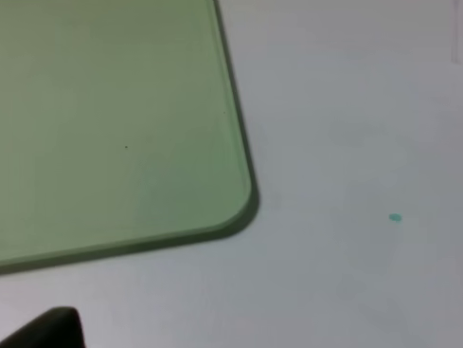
> With pixel columns counted from the left edge, is the centre column minus the light-green plastic tray @ (x=121, y=151)'s column negative or positive?
positive
> Pushed sideways the short way to the frame's border, which border does the light-green plastic tray @ (x=121, y=151) hit, left or right?
left
